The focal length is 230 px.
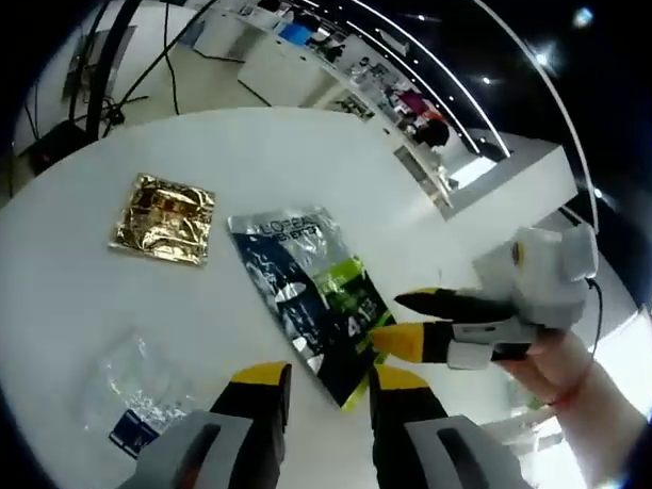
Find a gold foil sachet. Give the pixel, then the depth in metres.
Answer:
(163,218), 0.111 metres

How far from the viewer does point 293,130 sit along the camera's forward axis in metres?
0.30

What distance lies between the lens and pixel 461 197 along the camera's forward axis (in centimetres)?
240.5

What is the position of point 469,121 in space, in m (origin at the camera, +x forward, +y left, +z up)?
(3.522, -2.973, 2.664)

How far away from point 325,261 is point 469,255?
2872 mm

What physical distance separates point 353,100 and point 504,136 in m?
3.01

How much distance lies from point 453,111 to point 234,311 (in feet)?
17.34

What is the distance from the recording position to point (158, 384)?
0.07m

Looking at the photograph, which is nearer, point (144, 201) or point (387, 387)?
point (387, 387)

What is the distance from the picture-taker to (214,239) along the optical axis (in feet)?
0.44

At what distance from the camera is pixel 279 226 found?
17.9cm

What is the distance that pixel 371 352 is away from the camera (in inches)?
6.68

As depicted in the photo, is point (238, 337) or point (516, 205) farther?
point (516, 205)

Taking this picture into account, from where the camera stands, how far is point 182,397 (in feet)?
0.23

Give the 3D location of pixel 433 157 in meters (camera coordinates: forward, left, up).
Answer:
(2.766, -1.499, 1.265)

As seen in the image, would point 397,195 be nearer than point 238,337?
No

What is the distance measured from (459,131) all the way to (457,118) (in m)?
0.30

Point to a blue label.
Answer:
(133, 434)

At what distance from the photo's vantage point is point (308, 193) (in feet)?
0.77

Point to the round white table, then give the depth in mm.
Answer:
(302, 166), 257 mm
